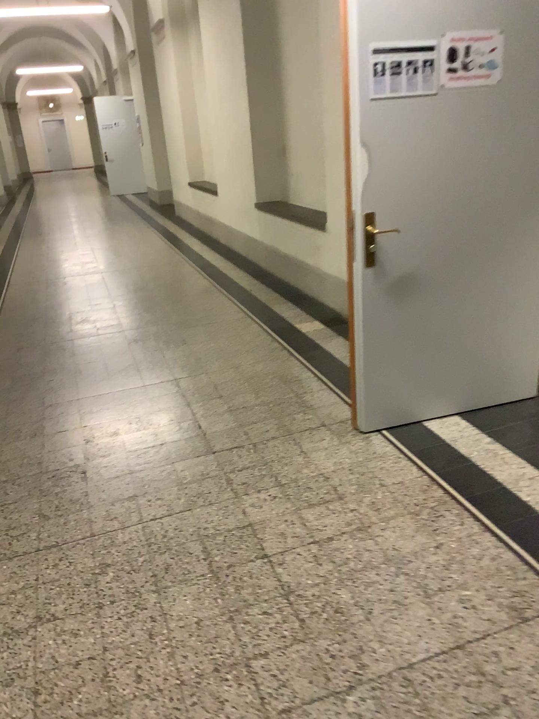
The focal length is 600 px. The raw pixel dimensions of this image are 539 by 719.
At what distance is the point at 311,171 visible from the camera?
4.86 metres

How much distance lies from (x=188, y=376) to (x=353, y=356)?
4.38ft

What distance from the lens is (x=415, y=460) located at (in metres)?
2.66

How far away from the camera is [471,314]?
9.40ft

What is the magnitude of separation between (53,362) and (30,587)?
2279 mm

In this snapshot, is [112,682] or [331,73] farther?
[331,73]

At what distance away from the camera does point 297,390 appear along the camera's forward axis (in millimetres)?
3428

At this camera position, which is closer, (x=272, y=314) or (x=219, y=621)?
(x=219, y=621)

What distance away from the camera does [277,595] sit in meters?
1.98

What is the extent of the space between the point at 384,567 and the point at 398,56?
76.3 inches

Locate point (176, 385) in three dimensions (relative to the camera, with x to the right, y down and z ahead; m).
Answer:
(-0.56, 0.20, 3.64)

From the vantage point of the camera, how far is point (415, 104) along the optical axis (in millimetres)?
2443

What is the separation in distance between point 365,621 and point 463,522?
2.03 feet

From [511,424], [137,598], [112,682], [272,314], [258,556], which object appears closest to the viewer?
[112,682]

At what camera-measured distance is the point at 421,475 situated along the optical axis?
101 inches

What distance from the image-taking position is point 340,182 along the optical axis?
445 cm

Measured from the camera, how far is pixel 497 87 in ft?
8.26

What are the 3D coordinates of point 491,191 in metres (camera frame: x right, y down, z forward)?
(1.00, -0.72, 2.68)

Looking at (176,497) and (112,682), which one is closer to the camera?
(112,682)

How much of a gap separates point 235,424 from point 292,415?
300 millimetres

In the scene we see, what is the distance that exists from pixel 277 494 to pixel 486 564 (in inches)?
33.9

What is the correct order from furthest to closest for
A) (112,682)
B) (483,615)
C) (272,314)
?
(272,314), (483,615), (112,682)

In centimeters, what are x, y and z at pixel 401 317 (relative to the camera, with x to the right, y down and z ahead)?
(62, -16, 277)
